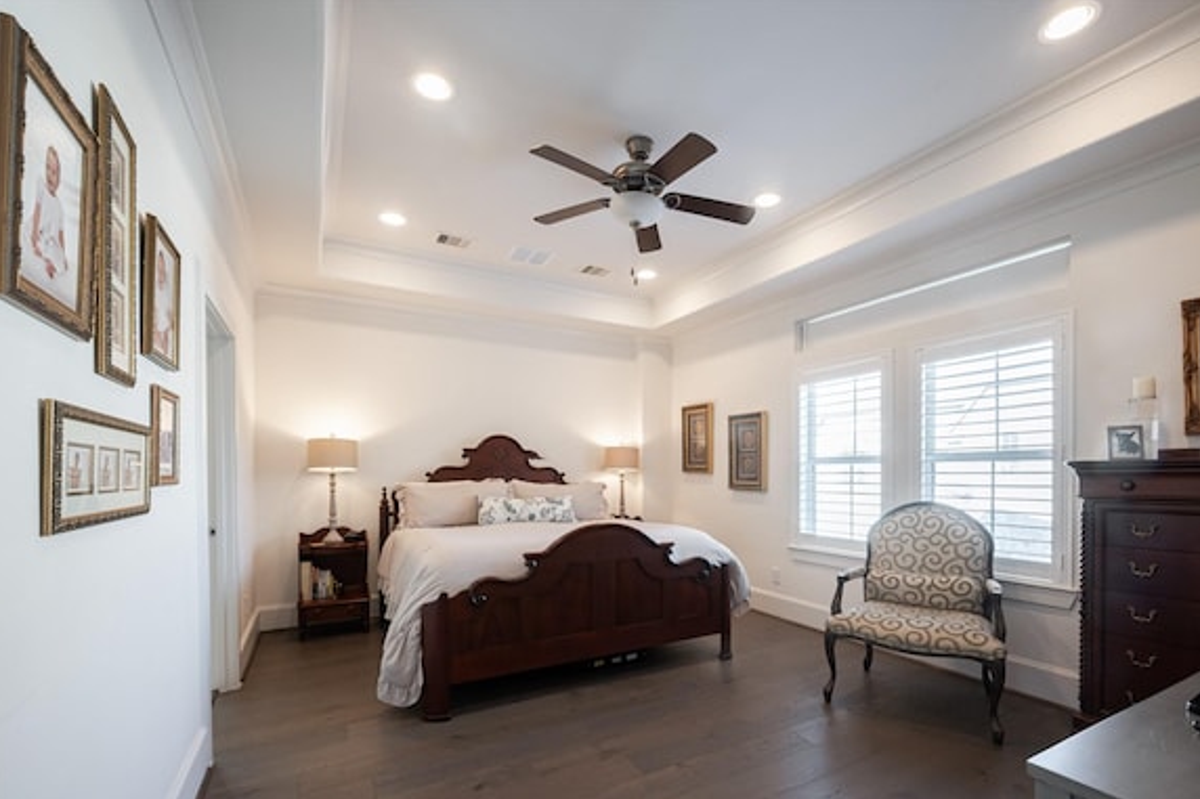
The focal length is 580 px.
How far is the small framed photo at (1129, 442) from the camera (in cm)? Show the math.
Opposite edges: (1106, 442), (1145, 442)
Physical size ≈ 18.4 cm
Apparent size = 1145 - 1106 = 39 px
Depth = focal length × physical size / apparent size = 580 × 18.4 / 39 = 273.6 cm
